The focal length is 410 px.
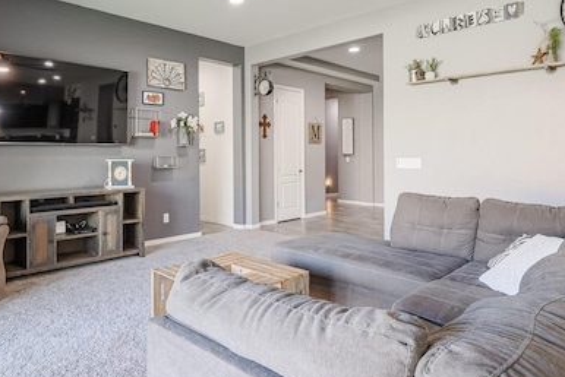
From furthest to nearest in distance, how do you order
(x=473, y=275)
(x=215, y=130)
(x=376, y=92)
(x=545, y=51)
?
(x=376, y=92) → (x=215, y=130) → (x=545, y=51) → (x=473, y=275)

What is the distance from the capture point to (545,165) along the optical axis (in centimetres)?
395

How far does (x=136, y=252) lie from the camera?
4.38 meters

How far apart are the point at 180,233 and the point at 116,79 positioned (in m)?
2.18

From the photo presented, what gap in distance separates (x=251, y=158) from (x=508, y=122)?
10.9 feet

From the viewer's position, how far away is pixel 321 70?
24.0 feet

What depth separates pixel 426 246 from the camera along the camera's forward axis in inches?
125

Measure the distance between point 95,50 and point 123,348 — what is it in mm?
3355

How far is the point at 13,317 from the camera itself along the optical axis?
8.74ft

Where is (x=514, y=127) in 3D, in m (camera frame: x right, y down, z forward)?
(2.06, -0.58, 4.05)

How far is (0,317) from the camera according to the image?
2645mm

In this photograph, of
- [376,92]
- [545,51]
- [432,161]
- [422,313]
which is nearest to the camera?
[422,313]

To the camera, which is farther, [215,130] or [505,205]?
[215,130]

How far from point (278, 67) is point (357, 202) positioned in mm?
3997

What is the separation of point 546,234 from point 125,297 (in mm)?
2931

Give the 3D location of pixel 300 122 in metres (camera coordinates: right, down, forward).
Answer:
(0.28, -1.21, 7.30)

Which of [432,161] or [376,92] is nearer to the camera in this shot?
[432,161]

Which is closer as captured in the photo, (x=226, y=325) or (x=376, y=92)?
(x=226, y=325)

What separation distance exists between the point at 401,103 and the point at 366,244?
2070 millimetres

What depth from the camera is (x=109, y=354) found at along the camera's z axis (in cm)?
231

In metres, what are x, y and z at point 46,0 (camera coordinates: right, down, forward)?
(-2.50, -1.99, 3.79)

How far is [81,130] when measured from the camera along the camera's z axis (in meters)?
4.09

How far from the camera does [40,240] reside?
3526 mm
